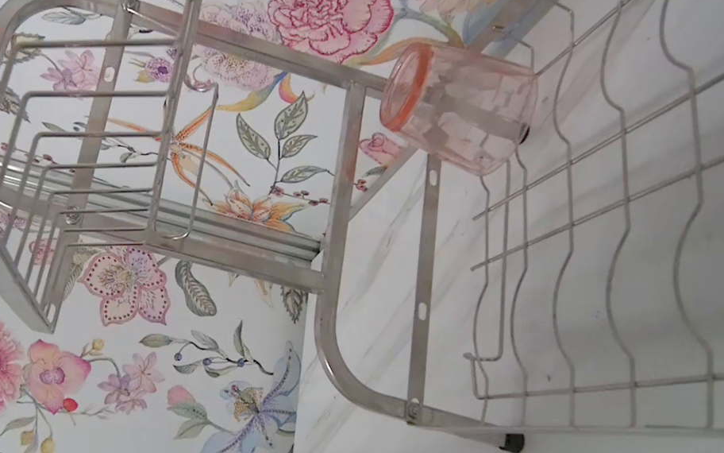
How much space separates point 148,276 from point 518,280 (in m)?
0.604

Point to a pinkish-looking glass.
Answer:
(460, 105)

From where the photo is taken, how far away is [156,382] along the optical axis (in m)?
0.770

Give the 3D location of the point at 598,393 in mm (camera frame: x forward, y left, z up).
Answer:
(354, -132, -94)

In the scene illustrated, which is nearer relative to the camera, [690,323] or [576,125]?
[690,323]

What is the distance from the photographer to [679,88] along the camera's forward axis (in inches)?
14.43

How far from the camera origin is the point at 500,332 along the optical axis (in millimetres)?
440

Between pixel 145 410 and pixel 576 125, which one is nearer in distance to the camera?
pixel 576 125

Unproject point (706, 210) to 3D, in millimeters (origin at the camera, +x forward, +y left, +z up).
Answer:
(329, -167, 5)

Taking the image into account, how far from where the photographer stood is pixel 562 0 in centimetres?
49.2

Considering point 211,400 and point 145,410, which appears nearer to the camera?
point 145,410

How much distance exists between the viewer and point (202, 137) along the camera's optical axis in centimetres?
73.1

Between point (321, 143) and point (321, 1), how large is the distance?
208 millimetres

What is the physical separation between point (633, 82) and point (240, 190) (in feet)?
1.852

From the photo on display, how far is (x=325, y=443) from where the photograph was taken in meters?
0.679

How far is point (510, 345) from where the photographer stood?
0.431 metres

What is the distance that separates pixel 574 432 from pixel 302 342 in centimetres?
60.3

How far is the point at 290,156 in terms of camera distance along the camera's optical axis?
764 millimetres
